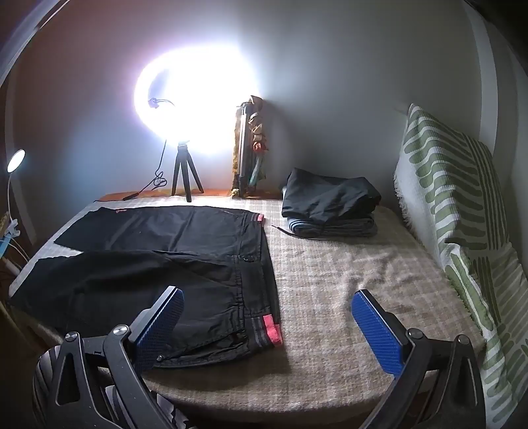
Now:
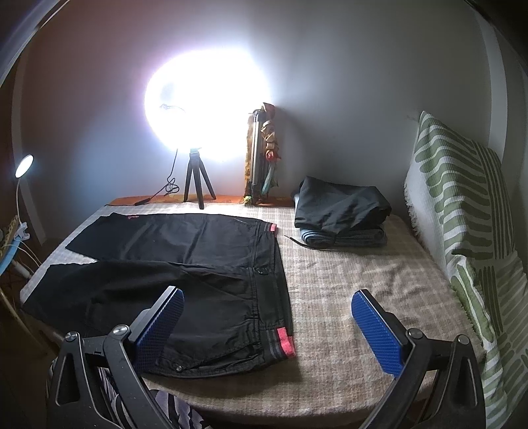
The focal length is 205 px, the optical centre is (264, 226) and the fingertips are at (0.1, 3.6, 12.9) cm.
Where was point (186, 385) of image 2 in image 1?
[166, 376]
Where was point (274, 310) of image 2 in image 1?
[260, 296]
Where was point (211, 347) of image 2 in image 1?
[191, 336]
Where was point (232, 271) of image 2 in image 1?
[217, 258]
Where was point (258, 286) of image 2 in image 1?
[243, 273]
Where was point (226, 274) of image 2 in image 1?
[210, 261]
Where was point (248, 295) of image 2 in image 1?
[232, 282]
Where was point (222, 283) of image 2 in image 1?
[205, 270]
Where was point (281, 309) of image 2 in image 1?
[267, 296]
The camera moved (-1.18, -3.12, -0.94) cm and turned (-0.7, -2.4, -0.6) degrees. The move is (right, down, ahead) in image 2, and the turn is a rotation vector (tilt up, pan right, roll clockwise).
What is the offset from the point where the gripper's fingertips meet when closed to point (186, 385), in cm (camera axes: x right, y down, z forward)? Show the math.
Match in image 1: (166, 376)
Lens distortion: too large to triangulate
Depth: about 21.0 cm
Right of the camera: about -11.1 cm
Down from the camera: about 22.6 cm
Offset = (right, down, depth) - fingertips = (-11.1, 22.6, 21.0) - (0.1, 3.6, 12.9) = (-11.2, 19.0, 8.1) cm
If I closed now, would that point be between the fingertips? no
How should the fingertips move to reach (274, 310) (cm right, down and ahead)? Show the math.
Match in image 1: (260, 296)
Lens distortion: too large to triangulate
Depth: about 32.2 cm
Right of the camera: about 1.6 cm
Down from the camera: about 13.9 cm
Offset = (right, down, depth) - fingertips = (1.6, 13.9, 32.2) - (0.1, 3.6, 12.9) = (1.5, 10.3, 19.3) cm
If I closed now, would that point be between the fingertips? no
